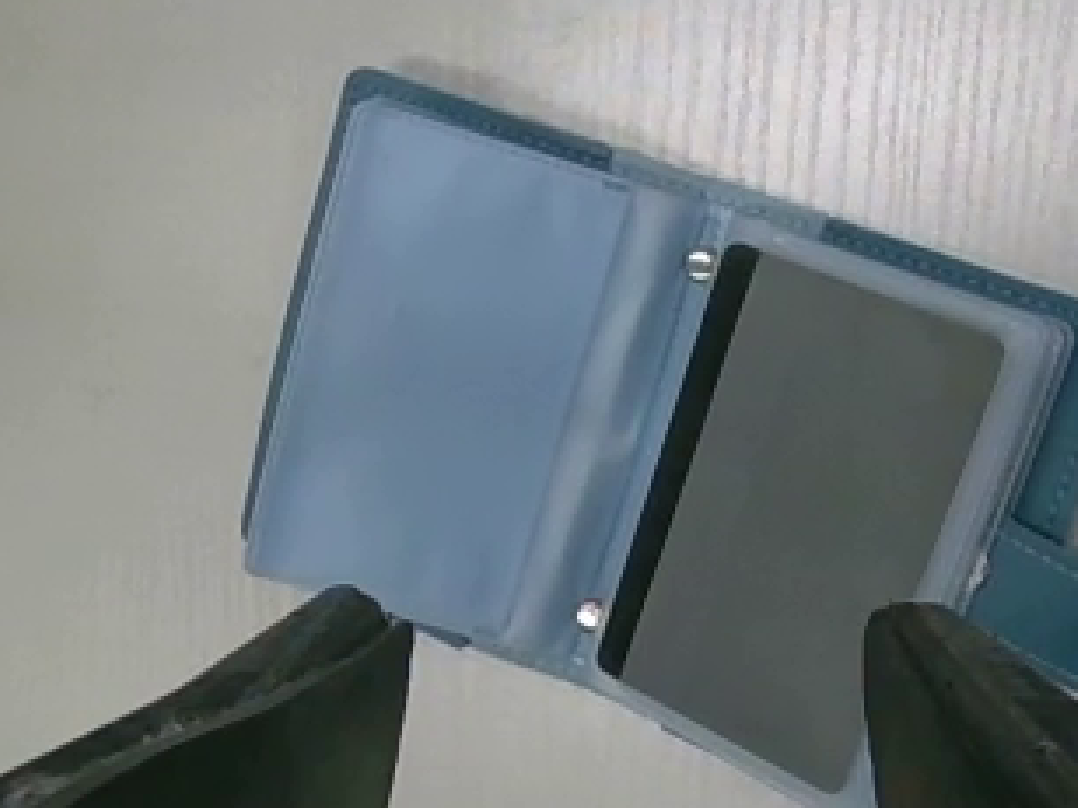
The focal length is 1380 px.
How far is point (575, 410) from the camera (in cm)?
25.9
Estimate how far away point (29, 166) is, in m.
0.318
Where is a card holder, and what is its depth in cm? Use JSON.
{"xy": [488, 379], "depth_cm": 25.9}
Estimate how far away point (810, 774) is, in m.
0.245
